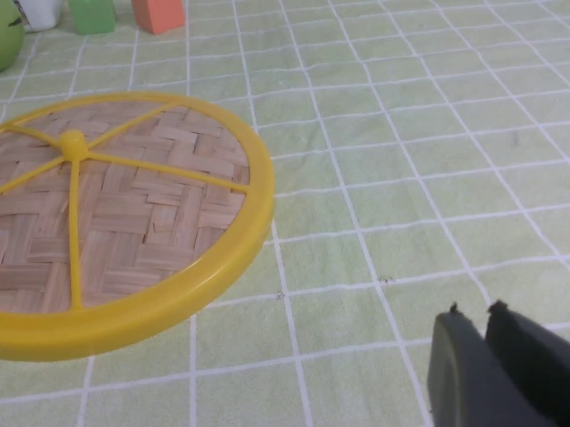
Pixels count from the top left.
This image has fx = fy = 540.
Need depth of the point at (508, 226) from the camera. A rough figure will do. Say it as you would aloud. Twelve inches
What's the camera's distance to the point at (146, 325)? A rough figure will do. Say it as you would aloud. Ten inches
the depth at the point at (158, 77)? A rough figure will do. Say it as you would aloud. Seventeen inches
